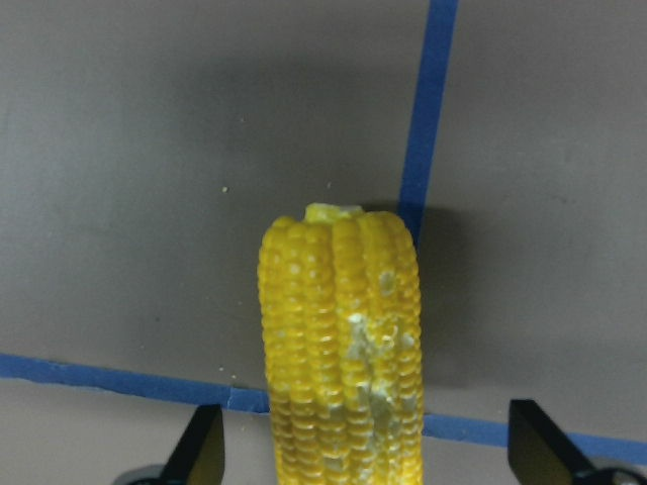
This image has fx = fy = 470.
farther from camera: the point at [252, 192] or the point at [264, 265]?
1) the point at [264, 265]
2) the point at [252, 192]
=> 2) the point at [252, 192]
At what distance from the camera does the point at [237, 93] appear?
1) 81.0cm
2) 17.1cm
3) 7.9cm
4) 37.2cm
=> 2) 17.1cm
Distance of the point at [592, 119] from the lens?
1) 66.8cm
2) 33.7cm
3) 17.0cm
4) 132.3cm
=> 3) 17.0cm
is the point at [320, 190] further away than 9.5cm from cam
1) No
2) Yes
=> 2) Yes
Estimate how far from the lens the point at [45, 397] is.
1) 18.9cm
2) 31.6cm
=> 1) 18.9cm
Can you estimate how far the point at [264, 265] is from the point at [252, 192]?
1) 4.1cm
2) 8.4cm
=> 1) 4.1cm
